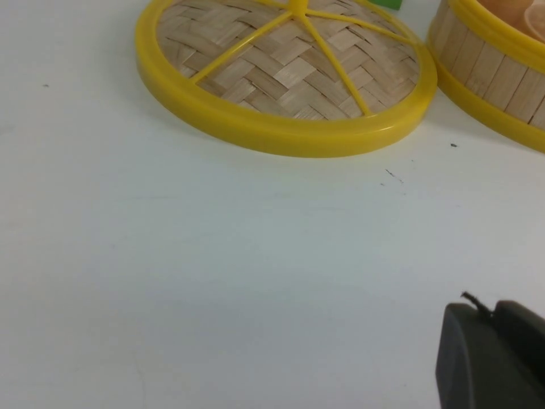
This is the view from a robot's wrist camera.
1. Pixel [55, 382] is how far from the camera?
7.6 inches.
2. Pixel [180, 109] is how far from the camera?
12.3 inches.
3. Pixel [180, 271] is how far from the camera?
9.4 inches.
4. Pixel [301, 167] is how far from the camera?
11.9 inches.
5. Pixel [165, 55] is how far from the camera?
13.0 inches.
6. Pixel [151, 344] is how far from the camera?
8.3 inches.
